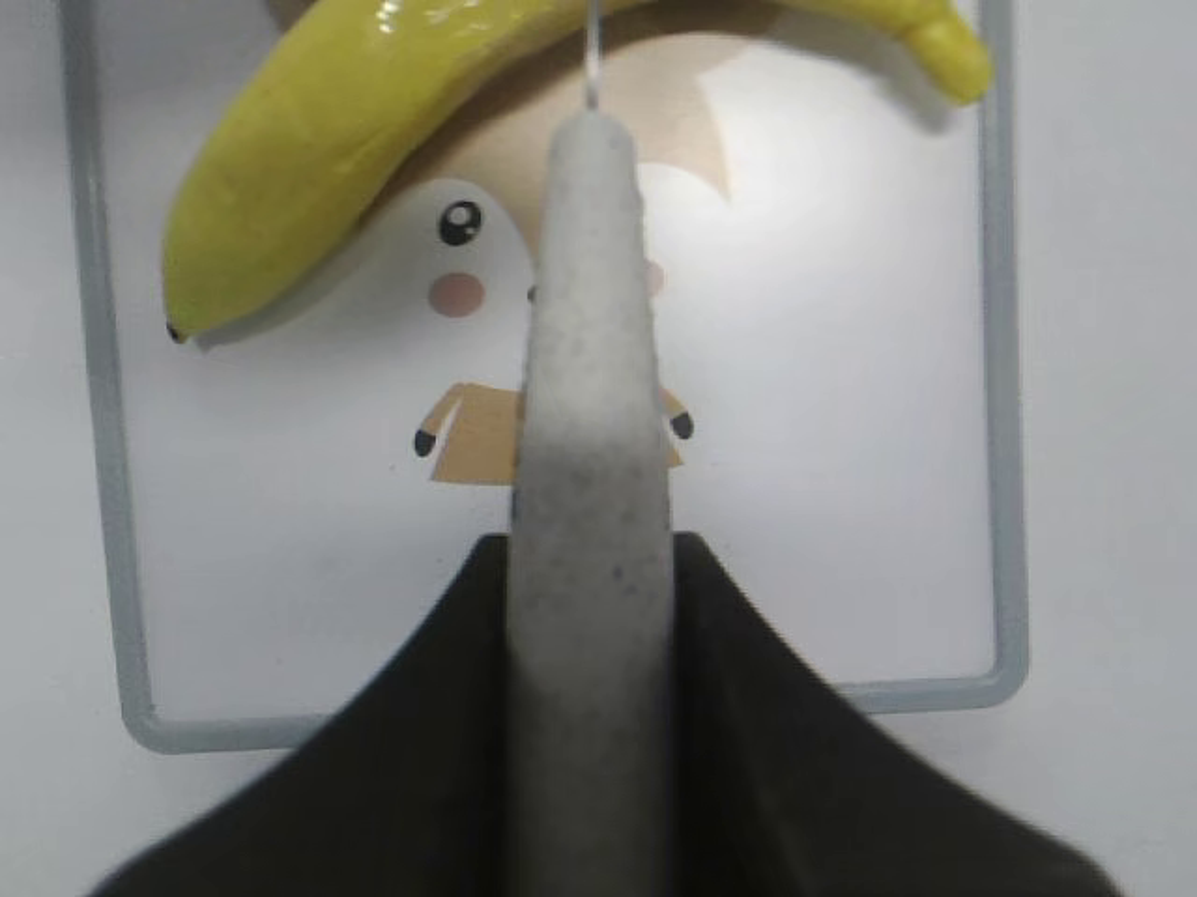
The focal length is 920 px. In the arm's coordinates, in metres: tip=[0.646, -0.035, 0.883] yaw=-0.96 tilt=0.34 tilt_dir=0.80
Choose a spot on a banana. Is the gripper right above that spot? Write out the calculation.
Banana: pixel (367, 75)
Spot straight below the gripper: (593, 606)
Error right in the image: about -0.050 m
Error up in the image: about 0.087 m
Image right, in the arm's axes = (cos(yaw), sin(yaw)) = (cos(-0.96), sin(-0.96)) = (0.574, -0.819)
Image up, in the arm's axes = (-sin(yaw), cos(yaw)) = (0.819, 0.574)
Move = error right * image right + error up * image up = -0.050 * (0.574, -0.819) + 0.087 * (0.819, 0.574) = (0.043, 0.091) m
New position = tip + move = (0.646, -0.035) + (0.043, 0.091) = (0.689, 0.056) m
Distance to move = sqrt(0.043^2 + 0.091^2) = 0.101 m
Lined up (within 0.02 m)? 0.101 >= 0.02, so no
